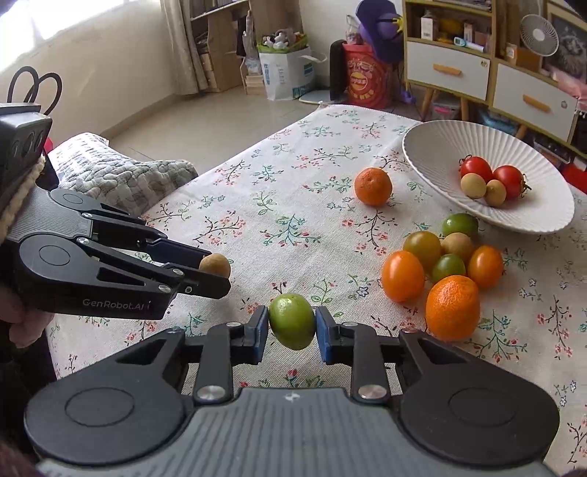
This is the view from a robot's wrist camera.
The camera sees the white ribbed bowl located at (436, 147) at a depth of 0.27 meters.
In terms of distance to the camera, between the smooth green fruit located at (292, 322) and the olive-green tomato located at (422, 248) the larger belongs to the olive-green tomato.
Measured in 3D, the distance from the smooth green fruit located at (292, 322) to the dimpled mandarin located at (452, 307) is 0.10 meters.
